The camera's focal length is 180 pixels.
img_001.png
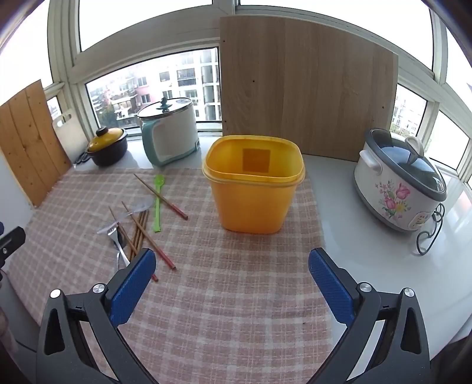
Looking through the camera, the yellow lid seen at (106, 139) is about forty-eight centimetres away.
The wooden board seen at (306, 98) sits forty-one centimetres from the camera.
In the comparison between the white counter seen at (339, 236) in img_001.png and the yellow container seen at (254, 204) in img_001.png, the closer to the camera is the yellow container.
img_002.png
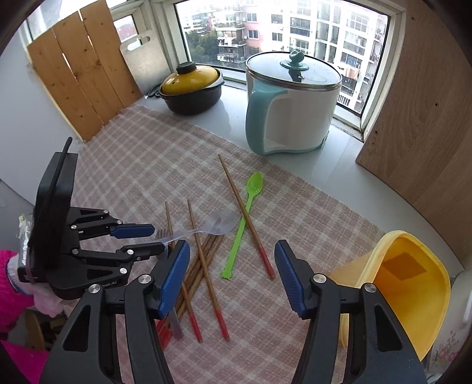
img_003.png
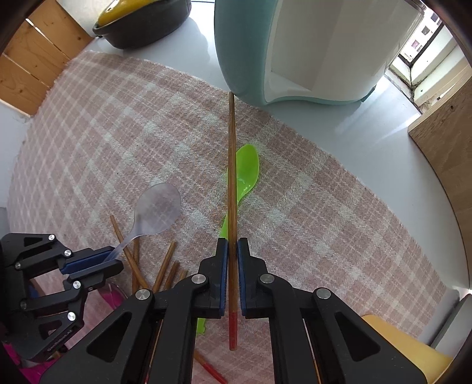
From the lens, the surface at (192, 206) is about fifteen centimetres away.
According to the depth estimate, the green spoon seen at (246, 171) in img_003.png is fourteen centimetres from the camera.
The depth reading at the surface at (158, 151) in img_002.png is thirty-seven centimetres.
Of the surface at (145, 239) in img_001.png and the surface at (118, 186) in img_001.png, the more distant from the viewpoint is the surface at (118, 186) in img_001.png.
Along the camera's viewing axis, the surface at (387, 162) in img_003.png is fourteen centimetres out.
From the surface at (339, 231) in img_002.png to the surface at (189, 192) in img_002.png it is twenty-six centimetres.
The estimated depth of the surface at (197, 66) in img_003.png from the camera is seventeen centimetres.
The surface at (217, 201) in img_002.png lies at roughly twenty-nine centimetres from the camera.
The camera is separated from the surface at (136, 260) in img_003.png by fifteen centimetres.
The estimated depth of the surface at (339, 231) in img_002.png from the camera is twenty-five centimetres.
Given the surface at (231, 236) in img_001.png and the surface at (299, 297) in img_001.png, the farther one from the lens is the surface at (231, 236) in img_001.png.
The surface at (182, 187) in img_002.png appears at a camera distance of thirty-one centimetres.
